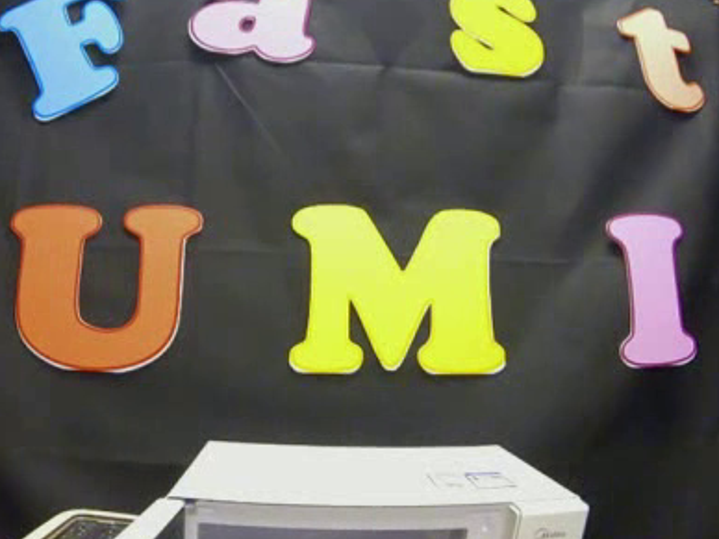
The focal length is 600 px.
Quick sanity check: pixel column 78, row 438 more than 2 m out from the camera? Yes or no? No.
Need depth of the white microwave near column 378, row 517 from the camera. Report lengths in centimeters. 50.9 cm.
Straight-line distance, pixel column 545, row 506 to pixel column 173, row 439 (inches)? 22.2 in.
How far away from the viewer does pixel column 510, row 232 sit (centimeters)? 97.0 cm.
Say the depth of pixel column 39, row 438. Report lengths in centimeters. 78.1 cm.
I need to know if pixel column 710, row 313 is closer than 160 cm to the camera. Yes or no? Yes.
